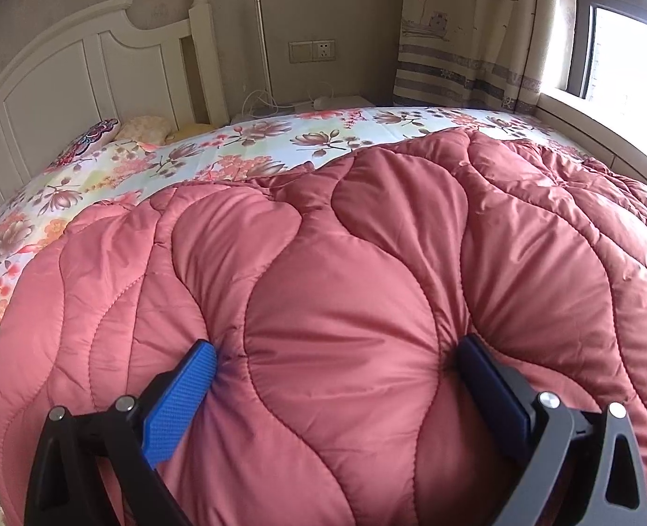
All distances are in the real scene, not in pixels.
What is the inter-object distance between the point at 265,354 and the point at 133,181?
35.7cm

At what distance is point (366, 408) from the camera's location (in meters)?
0.084

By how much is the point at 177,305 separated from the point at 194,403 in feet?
0.150

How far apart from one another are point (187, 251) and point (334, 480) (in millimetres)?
116

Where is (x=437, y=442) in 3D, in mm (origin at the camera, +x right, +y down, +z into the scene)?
(36, 59, 76)

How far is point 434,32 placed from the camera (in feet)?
1.997

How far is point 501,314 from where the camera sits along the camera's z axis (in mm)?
99

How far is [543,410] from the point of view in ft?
0.179

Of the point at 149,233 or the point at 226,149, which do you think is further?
the point at 226,149

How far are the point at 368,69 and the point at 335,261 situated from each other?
114.0cm

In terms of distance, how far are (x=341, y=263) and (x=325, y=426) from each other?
2.46 inches

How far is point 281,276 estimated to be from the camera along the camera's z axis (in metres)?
0.116

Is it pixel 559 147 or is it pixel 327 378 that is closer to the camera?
pixel 327 378

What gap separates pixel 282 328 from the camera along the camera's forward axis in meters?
0.103

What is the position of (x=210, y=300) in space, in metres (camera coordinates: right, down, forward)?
(-0.048, 0.016, 0.116)

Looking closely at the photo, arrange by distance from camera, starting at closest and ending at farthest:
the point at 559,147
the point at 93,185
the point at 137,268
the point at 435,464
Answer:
the point at 435,464 → the point at 137,268 → the point at 93,185 → the point at 559,147

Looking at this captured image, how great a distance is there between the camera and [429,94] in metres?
0.742

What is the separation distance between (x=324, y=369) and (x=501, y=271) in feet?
0.267

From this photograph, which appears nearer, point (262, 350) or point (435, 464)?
point (435, 464)

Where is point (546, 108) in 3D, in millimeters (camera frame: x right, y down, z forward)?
(477, -336, 415)

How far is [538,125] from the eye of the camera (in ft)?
1.362

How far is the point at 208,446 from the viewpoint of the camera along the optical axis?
0.255ft

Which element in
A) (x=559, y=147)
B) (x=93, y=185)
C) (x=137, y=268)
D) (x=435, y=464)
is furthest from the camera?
(x=559, y=147)
